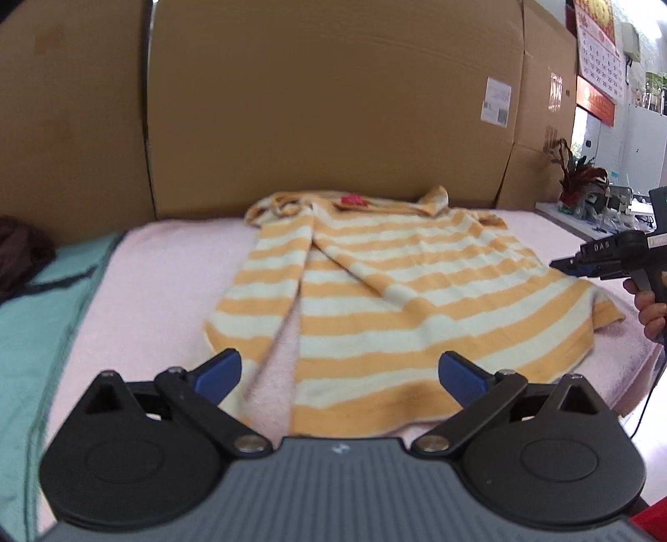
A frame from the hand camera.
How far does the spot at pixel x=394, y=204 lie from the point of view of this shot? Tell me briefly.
The spot at pixel x=394, y=204 sits 490mm from the camera.
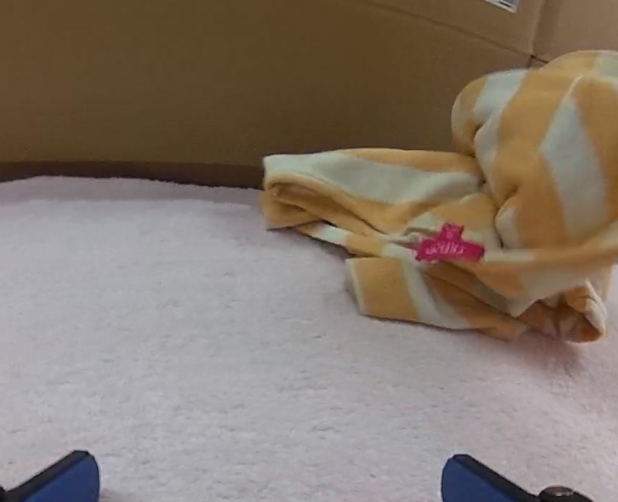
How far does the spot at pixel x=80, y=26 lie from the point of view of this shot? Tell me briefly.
The spot at pixel x=80, y=26 sits 310mm from the camera.
